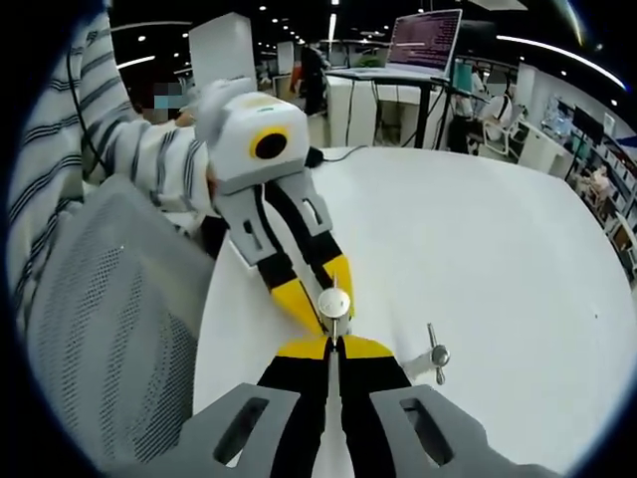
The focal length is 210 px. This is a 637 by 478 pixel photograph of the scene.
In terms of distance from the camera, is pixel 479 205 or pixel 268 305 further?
pixel 479 205

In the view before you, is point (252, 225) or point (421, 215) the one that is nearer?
point (252, 225)

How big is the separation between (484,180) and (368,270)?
34.9 cm

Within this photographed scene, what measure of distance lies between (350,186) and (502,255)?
24.6 cm

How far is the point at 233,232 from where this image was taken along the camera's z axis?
5.60 inches

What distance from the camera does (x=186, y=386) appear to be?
14.4cm

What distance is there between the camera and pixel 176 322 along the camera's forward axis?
16.7 centimetres

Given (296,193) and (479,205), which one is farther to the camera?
(479,205)

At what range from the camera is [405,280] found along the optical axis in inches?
7.97

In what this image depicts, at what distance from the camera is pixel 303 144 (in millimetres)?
139

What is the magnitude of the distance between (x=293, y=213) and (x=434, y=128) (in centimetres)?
194.7

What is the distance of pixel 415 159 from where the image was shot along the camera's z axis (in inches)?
14.93

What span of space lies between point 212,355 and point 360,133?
203.3cm

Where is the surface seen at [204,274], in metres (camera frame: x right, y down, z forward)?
(-0.144, 0.036, 0.215)

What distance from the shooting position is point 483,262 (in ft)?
0.69

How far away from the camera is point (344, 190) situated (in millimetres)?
307

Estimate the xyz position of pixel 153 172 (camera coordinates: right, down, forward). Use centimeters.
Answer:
(-19.8, -8.0, 16.9)

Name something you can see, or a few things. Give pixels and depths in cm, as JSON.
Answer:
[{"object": "cotter pin", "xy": [335, 330], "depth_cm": 12.0}, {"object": "metal pin", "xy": [332, 302], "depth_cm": 12.2}]
